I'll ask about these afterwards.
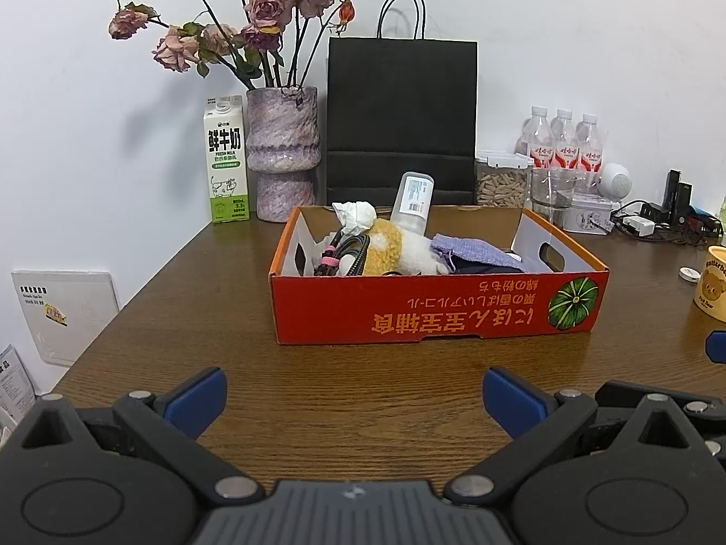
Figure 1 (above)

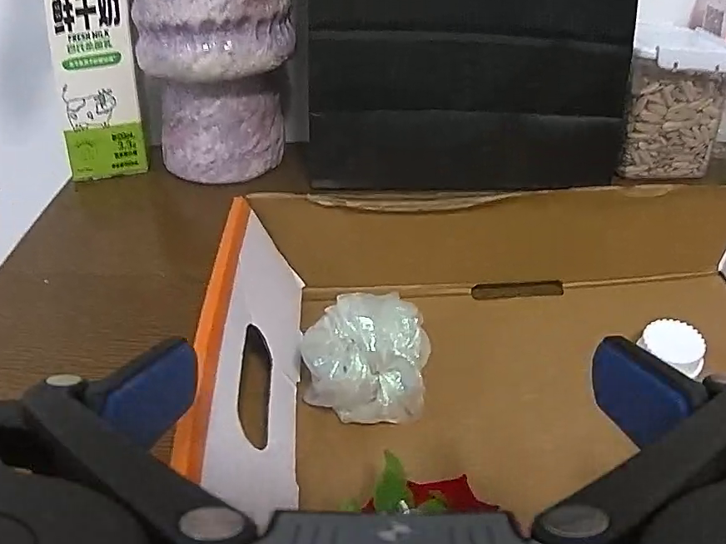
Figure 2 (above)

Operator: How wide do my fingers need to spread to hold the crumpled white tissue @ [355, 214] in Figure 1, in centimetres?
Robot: about 3.9 cm
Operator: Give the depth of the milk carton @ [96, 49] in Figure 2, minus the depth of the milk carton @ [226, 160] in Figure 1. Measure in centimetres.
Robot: -22.3 cm
